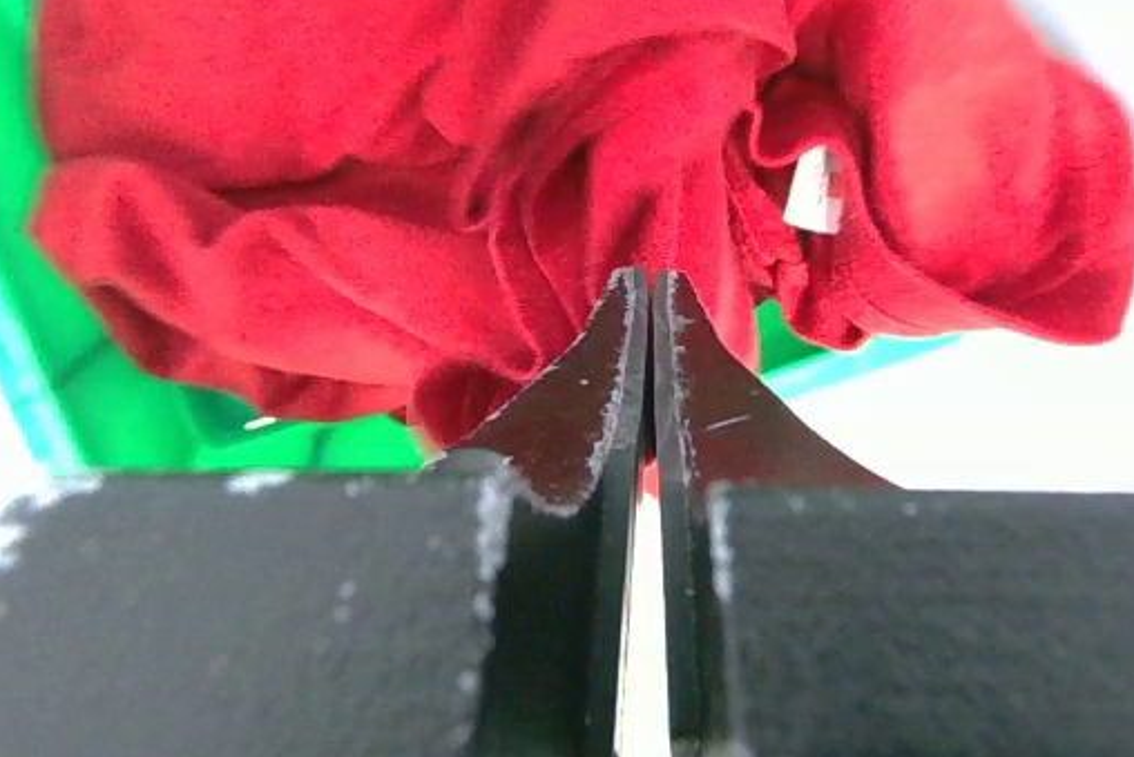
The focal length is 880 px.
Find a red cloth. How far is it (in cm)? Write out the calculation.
Location: (431, 48)
Edge pixels: (57, 162), (1014, 12)
Size in the image = sqrt((1014 - 57)^2 + (162 - 12)^2) = 969 px
Physical size: about 23.7 cm
Distance = focal length * physical size / size in the image = 880 * 23.7 / 969 = 21.5 cm
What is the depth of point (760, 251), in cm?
23.3
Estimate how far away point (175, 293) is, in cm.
21.3
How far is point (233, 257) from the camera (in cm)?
21.3
